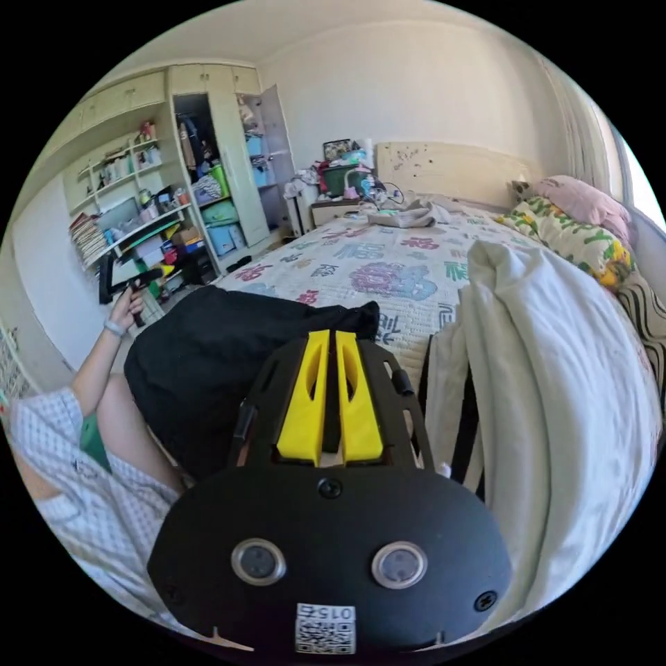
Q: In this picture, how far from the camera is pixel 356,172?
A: 1.776 metres
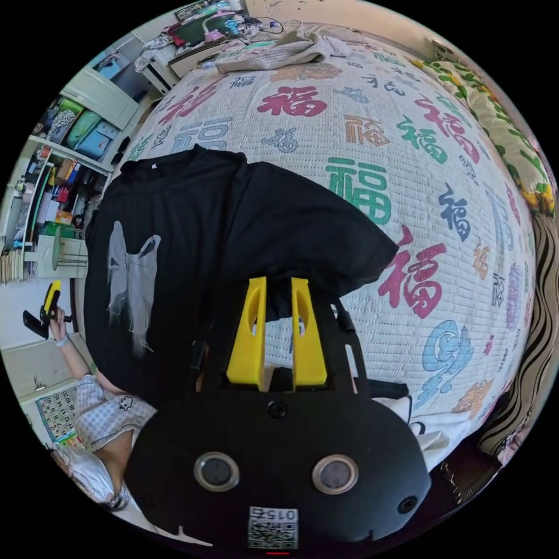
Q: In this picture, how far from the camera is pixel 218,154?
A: 0.261 metres
